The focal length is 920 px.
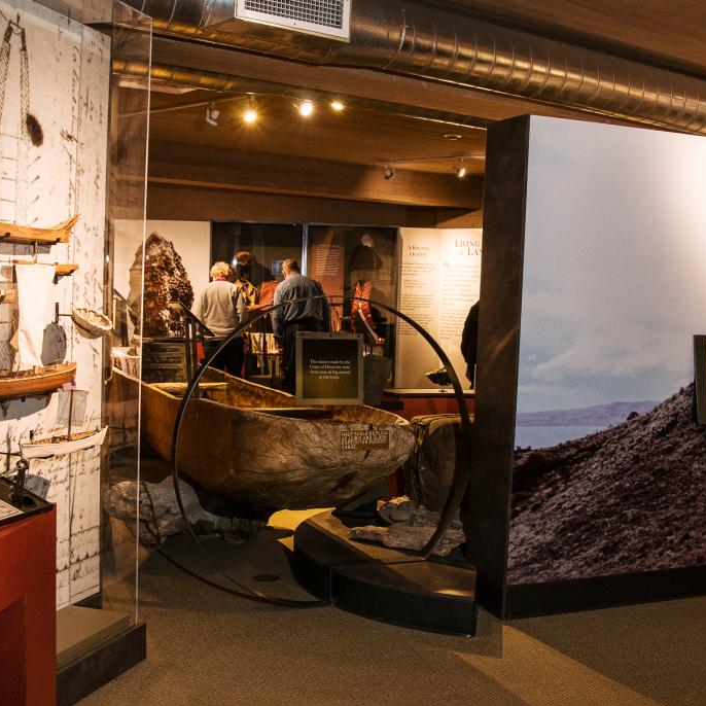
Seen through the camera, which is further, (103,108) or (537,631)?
(537,631)

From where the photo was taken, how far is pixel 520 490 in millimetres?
3975

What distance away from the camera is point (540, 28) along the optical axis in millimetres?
5486

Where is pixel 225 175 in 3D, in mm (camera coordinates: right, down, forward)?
(-1273, -1778, 9286)

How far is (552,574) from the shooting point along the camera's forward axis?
13.3 ft

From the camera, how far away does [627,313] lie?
13.7ft

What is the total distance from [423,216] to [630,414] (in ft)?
25.7

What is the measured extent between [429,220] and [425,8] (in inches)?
276

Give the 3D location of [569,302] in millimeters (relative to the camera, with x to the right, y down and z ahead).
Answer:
(954, -224, 4022)

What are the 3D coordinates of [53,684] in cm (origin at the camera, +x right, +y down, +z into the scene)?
(-81, 90, 248)

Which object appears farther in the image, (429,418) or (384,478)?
(429,418)

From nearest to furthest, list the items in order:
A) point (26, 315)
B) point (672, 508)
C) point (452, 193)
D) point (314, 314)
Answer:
point (26, 315), point (672, 508), point (314, 314), point (452, 193)

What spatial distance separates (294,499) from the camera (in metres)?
4.41

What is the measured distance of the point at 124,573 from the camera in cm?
331

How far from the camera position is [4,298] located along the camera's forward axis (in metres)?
2.83

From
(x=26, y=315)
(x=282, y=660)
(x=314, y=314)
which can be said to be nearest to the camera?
(x=26, y=315)

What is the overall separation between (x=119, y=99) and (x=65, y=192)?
38 centimetres

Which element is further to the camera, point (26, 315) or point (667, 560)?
point (667, 560)

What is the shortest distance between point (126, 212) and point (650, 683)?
8.40ft

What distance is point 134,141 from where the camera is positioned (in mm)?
3299

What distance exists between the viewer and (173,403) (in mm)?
4869

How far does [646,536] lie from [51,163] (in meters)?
3.04

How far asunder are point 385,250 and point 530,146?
617cm
